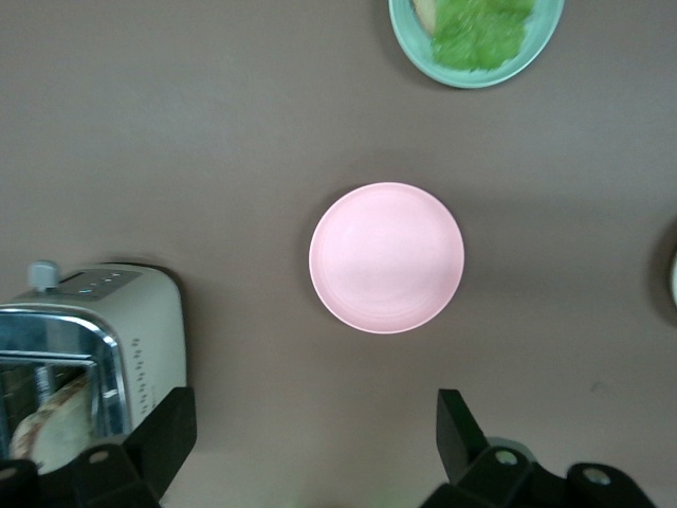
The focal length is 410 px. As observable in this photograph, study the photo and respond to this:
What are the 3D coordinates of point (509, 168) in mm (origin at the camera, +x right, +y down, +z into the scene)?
(217, -116, 529)

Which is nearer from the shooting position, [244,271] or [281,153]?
[281,153]

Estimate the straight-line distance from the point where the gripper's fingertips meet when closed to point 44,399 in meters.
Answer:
0.375

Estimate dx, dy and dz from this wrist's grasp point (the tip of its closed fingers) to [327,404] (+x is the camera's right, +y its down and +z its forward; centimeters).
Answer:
(-1.1, 15.4, 44.2)

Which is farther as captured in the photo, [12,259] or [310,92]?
[12,259]

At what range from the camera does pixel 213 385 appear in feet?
1.952

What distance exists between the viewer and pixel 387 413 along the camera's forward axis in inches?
24.08

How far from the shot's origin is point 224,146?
0.515 meters

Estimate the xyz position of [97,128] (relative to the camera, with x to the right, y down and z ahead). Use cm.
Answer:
(-30.4, -16.2, 50.6)

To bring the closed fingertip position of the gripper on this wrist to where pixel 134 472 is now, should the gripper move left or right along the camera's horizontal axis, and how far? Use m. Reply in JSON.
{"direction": "left", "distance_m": 0.041}

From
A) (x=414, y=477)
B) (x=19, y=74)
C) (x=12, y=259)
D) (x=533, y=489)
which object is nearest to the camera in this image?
(x=533, y=489)

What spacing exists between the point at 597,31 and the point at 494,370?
0.460 meters

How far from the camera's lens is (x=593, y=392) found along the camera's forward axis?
0.609 metres

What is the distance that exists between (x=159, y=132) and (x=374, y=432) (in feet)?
1.691

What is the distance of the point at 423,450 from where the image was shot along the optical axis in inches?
24.71

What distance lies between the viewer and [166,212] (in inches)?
20.98

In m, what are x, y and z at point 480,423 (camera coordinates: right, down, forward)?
(0.211, 0.251, 0.619)

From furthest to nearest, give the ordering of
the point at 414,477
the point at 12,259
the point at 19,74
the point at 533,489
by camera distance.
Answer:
the point at 414,477 > the point at 12,259 > the point at 19,74 > the point at 533,489

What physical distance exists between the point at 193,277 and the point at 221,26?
1.033ft

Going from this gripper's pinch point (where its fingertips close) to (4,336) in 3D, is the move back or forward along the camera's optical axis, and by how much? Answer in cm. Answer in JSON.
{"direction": "forward", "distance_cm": 20.9}

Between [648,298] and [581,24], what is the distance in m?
0.379

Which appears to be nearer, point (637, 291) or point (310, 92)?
point (310, 92)

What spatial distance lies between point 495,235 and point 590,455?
0.395m

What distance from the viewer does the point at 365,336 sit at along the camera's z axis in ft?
1.908

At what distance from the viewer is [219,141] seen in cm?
51.3

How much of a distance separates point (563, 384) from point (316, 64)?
566 millimetres

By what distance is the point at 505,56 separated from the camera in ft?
1.581
